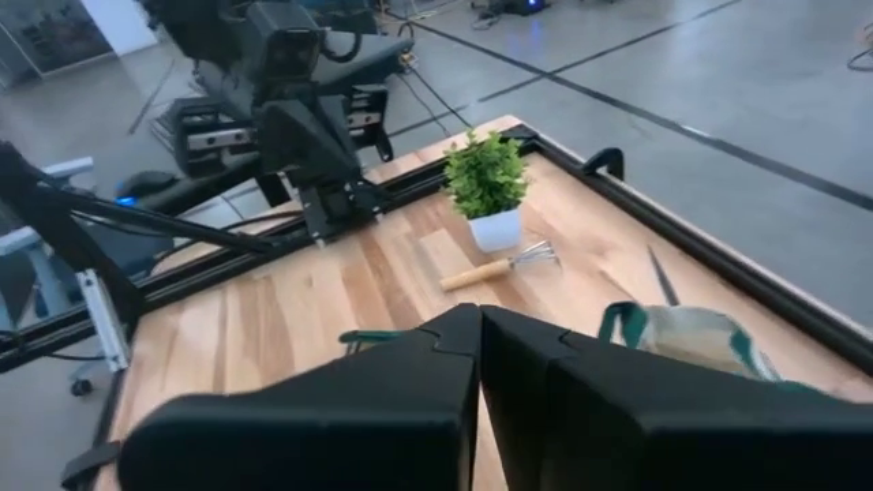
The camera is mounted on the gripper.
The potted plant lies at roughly 537 mm from the camera.
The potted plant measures 96 mm across.
